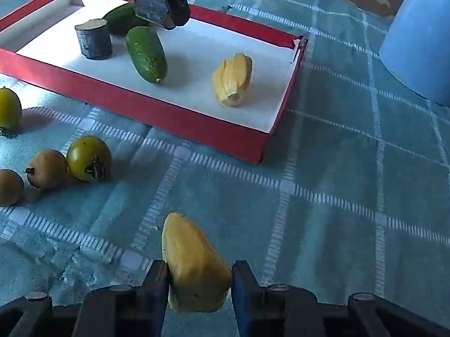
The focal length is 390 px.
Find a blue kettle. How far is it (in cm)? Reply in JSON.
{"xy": [443, 34], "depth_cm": 40.6}
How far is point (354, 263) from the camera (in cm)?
27.3
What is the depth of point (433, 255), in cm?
28.8
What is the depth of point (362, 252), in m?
0.281
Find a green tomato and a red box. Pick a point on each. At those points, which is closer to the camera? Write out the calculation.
Green tomato: at (88, 156), depth ≈ 26.8 cm
Red box: at (241, 142), depth ≈ 30.6 cm
Comparison: 26.8 < 30.6
Closer: green tomato
